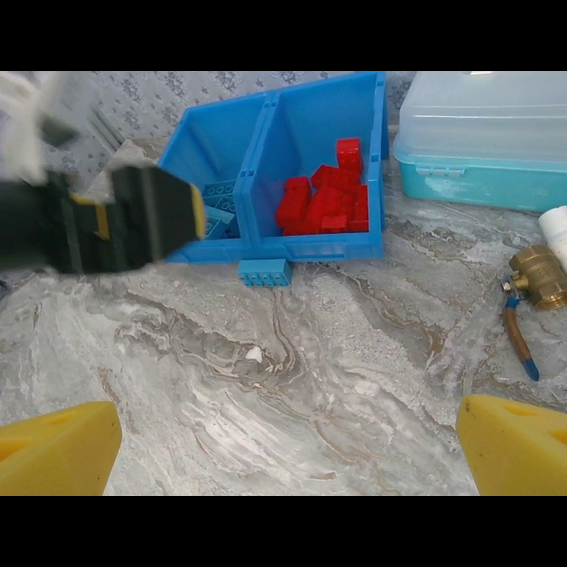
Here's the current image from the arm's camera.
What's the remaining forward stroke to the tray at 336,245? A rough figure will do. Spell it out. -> Two hundred ninety-eight millimetres
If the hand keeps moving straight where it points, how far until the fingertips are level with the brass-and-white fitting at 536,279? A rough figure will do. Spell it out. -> Two hundred twenty-five millimetres
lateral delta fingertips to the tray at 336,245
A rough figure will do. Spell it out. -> Right: fifty-eight millimetres
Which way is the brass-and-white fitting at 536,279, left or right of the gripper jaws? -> Right
